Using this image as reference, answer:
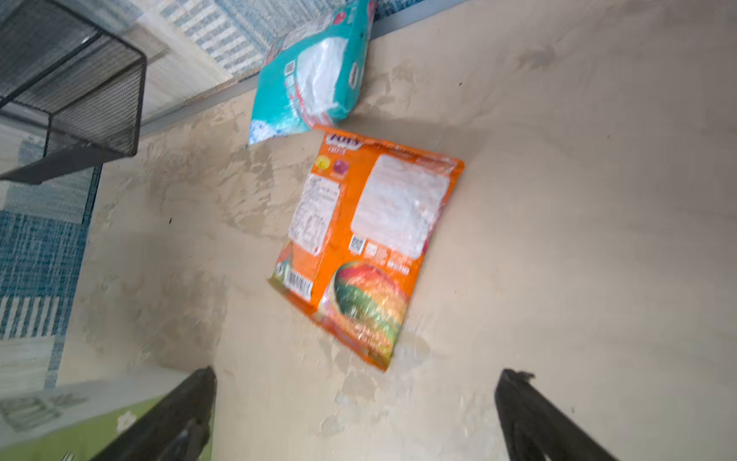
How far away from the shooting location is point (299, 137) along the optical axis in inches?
12.25

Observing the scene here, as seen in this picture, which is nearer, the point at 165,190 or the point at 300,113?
the point at 300,113

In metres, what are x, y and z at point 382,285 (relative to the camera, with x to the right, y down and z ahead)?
(0.010, 0.038, 0.217)

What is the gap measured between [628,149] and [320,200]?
0.210 m

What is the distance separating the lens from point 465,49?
0.242 m

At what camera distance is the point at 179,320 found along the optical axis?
0.353 m

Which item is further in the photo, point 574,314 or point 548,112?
point 548,112

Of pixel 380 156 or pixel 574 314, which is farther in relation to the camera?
pixel 380 156

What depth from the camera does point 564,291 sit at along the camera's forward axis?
18.4 centimetres

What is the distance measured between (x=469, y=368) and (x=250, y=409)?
0.214 meters

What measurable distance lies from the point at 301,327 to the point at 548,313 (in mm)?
194

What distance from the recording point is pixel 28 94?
1.337 ft

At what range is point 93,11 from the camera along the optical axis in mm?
313

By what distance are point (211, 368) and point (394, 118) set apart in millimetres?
312

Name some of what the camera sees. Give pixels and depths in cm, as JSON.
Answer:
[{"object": "orange packet", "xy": [370, 247], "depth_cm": 22.0}, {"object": "teal packet", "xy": [317, 83], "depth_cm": 26.4}]

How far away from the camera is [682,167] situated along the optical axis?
0.171 metres

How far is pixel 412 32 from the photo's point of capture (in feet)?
0.882

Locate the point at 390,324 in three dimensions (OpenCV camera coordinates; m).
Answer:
(0.016, 0.065, 0.217)
